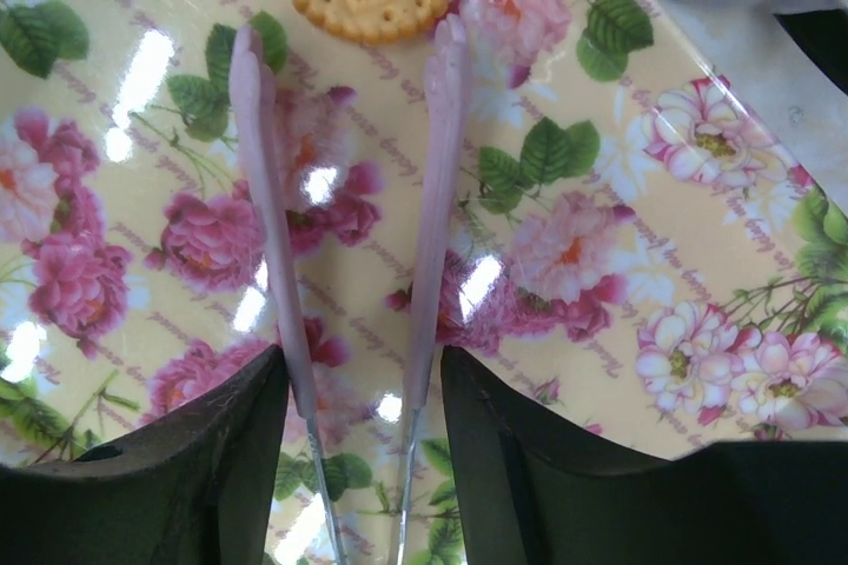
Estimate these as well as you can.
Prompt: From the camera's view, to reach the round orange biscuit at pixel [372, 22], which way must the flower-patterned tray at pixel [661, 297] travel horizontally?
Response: Left.

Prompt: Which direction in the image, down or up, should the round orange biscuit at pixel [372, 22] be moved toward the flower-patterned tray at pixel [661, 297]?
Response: Down.

